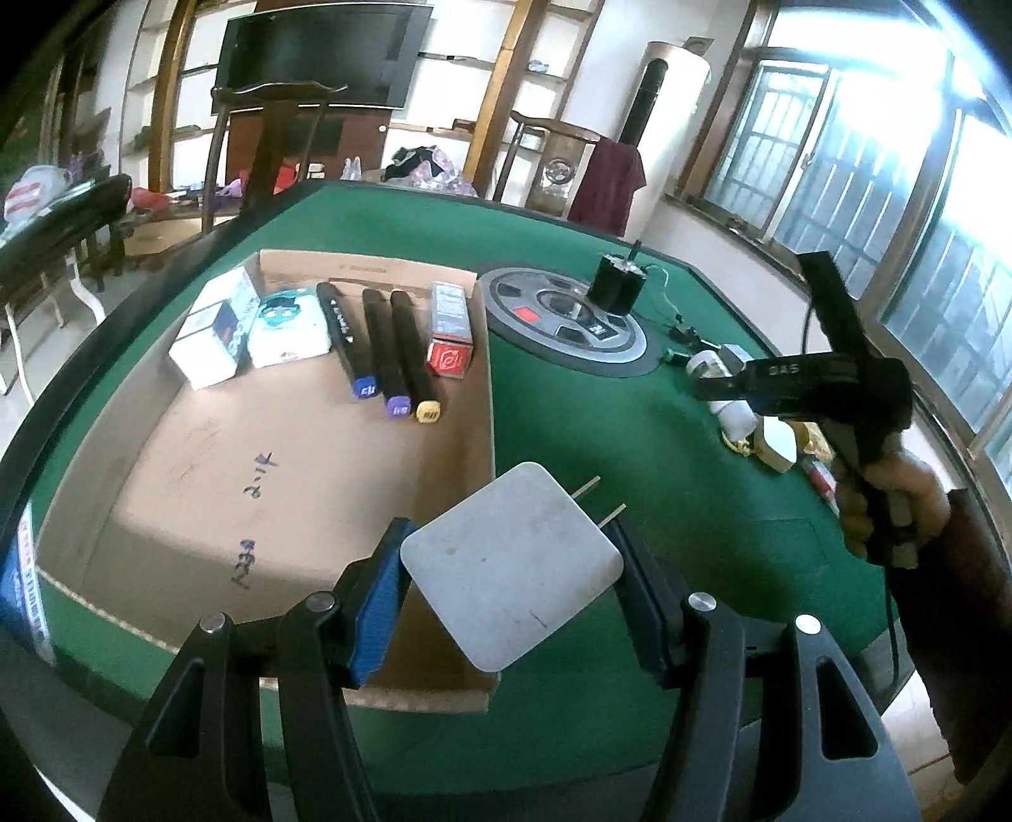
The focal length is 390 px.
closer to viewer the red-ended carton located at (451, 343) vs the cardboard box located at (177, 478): The cardboard box
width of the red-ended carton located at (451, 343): 2.6 centimeters
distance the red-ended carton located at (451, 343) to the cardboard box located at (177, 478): 18.0 centimeters
